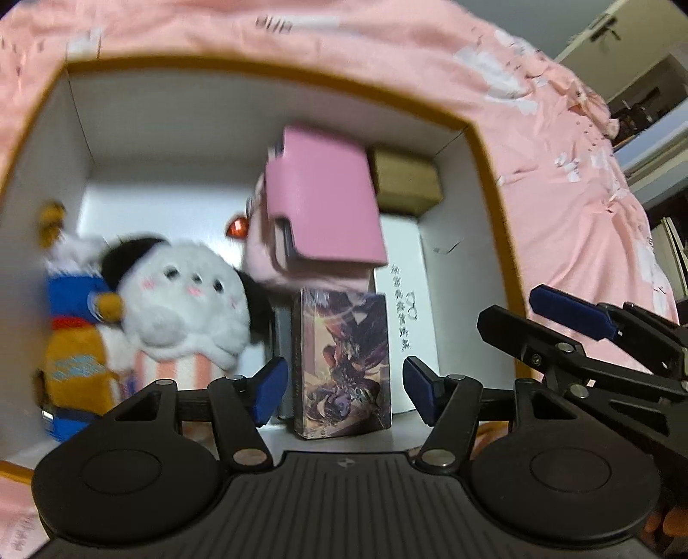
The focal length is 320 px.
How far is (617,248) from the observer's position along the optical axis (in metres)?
0.27

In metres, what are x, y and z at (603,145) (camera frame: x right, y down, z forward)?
(0.806, -0.441, 0.679)

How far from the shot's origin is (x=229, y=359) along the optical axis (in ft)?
0.52

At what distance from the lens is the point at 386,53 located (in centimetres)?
30.7

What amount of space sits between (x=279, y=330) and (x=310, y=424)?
59 millimetres

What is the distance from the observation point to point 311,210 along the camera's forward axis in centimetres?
18.5

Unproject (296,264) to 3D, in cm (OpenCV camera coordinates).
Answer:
(-2.8, -1.3, 18.8)

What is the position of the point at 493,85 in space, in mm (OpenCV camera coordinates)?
(260, -354, 436)

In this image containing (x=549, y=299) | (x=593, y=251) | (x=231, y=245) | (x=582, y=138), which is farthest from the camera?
(x=582, y=138)

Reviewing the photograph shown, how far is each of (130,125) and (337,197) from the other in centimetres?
15.6

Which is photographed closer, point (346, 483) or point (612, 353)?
point (346, 483)

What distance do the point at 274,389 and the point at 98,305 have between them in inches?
3.97

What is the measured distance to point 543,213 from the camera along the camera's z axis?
27.9 centimetres

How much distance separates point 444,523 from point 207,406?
0.241 ft

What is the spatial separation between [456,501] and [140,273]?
0.16m

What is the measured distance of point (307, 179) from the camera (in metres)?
0.19

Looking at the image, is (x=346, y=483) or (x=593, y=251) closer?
(x=346, y=483)

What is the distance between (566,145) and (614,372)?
0.70 m

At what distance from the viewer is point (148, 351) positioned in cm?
13.2

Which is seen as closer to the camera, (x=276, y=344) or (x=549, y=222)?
(x=276, y=344)

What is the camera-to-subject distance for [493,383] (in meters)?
0.20

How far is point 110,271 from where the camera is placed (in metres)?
0.14

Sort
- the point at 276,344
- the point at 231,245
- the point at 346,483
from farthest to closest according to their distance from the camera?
the point at 231,245 → the point at 276,344 → the point at 346,483
